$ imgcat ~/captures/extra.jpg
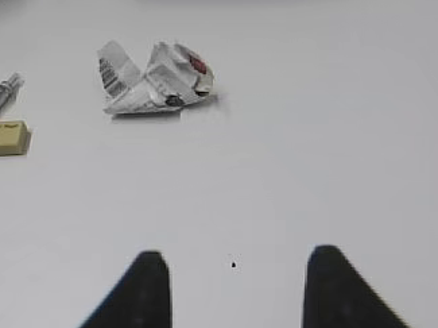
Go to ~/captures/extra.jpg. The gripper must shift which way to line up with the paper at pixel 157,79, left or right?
left
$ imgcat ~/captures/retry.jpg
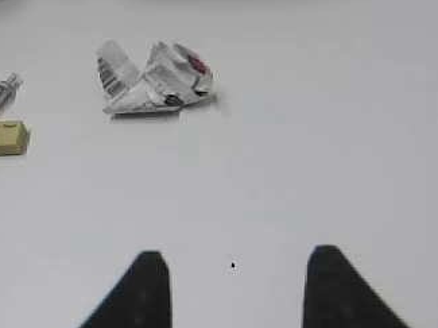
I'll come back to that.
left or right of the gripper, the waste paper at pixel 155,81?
left
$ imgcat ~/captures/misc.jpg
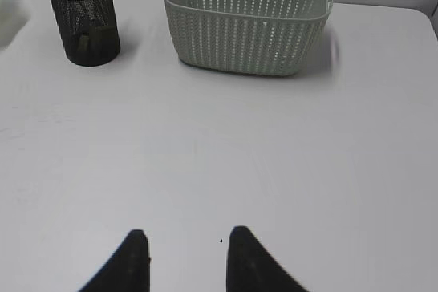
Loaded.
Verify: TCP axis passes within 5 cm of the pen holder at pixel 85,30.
no
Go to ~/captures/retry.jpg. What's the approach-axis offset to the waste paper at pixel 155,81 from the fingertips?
around 32.0 cm
